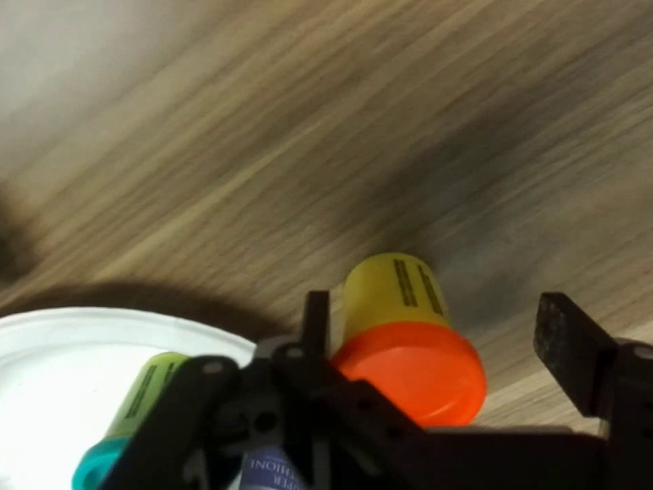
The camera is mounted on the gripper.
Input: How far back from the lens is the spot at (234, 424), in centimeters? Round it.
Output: 11 cm.
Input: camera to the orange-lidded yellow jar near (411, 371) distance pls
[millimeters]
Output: 153 mm.
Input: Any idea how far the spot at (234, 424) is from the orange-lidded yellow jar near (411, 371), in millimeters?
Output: 63 mm.
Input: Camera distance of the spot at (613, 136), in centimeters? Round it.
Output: 17 cm.
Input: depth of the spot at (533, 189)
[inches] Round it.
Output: 7 in.
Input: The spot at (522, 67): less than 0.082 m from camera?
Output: No.
